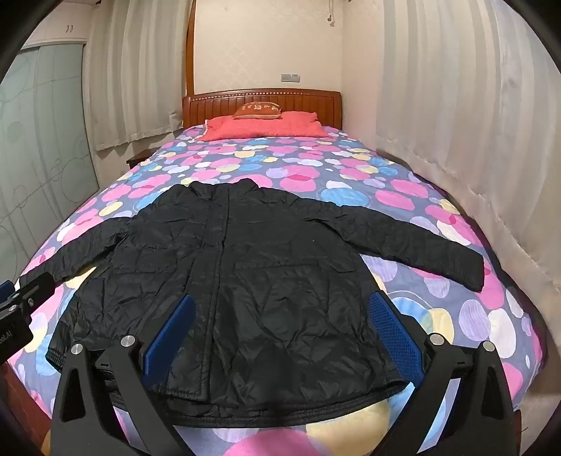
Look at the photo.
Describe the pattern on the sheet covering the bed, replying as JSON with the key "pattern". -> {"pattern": "multicoloured rounded spots"}
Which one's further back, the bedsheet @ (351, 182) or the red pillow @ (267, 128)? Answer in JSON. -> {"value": "red pillow"}
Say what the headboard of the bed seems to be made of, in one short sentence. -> The headboard seems to be made of wood.
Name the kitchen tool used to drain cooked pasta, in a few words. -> A colander
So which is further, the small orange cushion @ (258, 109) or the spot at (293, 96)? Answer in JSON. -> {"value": "spot at (293, 96)"}
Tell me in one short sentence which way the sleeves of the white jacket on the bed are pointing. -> The jacket on the bed is black, not white, and its sleeves are spread out to either side.
